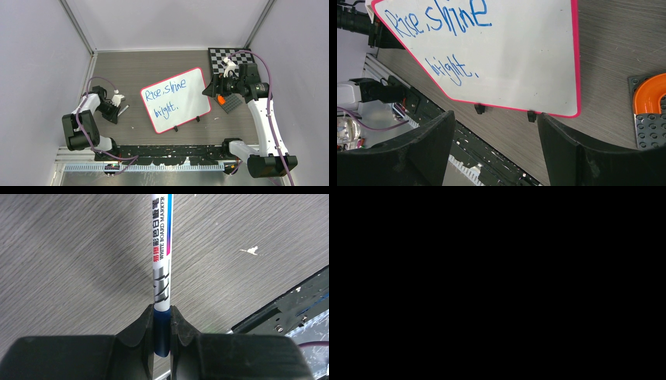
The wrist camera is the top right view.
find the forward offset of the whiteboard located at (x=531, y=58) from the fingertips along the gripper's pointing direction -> I'd say 116 mm.
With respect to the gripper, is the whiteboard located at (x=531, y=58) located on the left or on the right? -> Easy: right.
